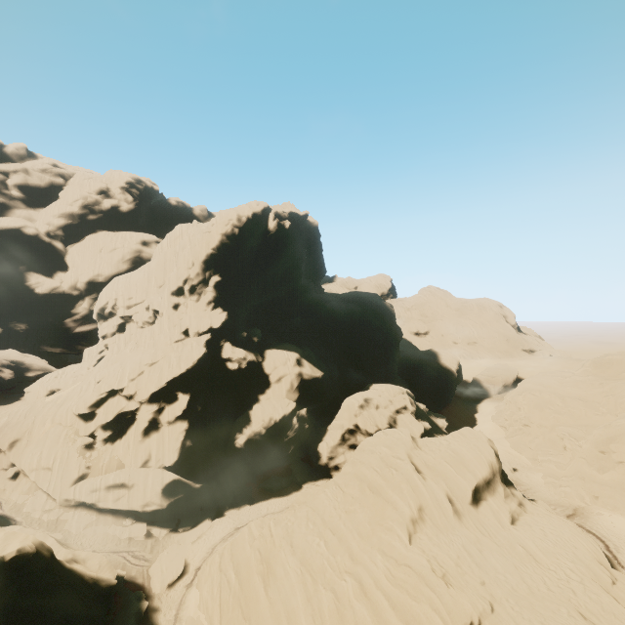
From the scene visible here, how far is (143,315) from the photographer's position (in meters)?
56.2

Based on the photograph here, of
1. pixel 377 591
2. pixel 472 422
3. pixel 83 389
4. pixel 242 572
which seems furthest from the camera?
pixel 472 422

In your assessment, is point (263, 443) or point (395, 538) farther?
point (263, 443)

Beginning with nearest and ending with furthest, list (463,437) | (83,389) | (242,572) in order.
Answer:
(242,572) < (463,437) < (83,389)

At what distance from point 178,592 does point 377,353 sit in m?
45.2

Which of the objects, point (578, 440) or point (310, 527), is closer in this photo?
point (310, 527)

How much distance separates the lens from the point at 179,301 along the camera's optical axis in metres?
51.8

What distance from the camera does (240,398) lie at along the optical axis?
46.1 metres

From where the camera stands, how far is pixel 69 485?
1448 inches

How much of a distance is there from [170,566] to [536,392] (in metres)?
54.9

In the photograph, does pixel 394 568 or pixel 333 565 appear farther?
pixel 333 565

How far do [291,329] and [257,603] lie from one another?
39.8m

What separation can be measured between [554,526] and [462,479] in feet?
22.7

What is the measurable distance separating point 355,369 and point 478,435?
30.1m

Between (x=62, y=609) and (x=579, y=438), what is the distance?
183ft

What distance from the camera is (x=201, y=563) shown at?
31391 millimetres

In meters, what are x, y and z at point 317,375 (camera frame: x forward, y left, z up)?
(50.09, -0.86, -10.10)

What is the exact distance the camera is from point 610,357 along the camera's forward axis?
1843 inches

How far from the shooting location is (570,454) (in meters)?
41.1

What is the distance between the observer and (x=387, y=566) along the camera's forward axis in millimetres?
19219

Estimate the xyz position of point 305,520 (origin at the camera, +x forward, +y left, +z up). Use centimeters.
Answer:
(2470, 58, -1648)

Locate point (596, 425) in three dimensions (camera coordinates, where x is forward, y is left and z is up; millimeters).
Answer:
(41812, -37958, -15092)

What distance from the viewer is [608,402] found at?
42188 millimetres
